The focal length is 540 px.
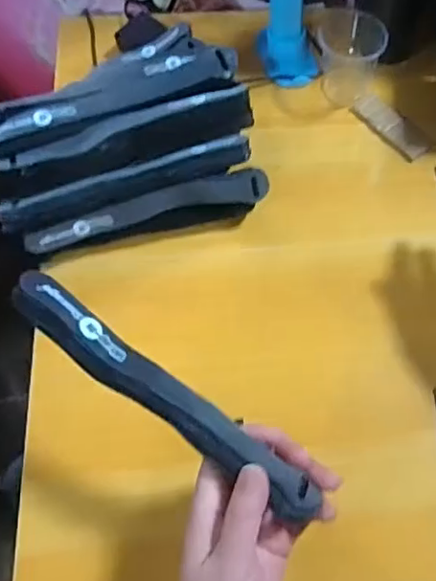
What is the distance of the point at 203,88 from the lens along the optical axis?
468 millimetres

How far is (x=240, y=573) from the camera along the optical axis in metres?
0.280

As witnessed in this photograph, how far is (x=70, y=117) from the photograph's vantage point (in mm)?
456

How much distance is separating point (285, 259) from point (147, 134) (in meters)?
0.157

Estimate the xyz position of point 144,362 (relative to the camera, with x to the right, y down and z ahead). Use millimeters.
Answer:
(-37, 41, 316)

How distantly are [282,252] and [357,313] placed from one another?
0.089 metres

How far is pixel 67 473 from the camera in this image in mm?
424

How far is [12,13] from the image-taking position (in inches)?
27.27

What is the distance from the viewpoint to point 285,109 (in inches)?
22.29

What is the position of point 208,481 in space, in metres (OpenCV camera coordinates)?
(-0.002, 0.110, 0.311)

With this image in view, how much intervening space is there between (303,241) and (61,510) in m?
0.287

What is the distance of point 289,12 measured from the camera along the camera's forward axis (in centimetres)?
53.5

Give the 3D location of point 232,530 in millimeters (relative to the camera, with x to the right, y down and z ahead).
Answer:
(10, 127, 283)

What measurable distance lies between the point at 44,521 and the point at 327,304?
0.898ft

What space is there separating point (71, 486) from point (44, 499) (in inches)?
0.75

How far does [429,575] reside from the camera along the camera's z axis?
383 mm

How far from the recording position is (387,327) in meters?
0.445

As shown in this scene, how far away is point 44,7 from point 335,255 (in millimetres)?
463
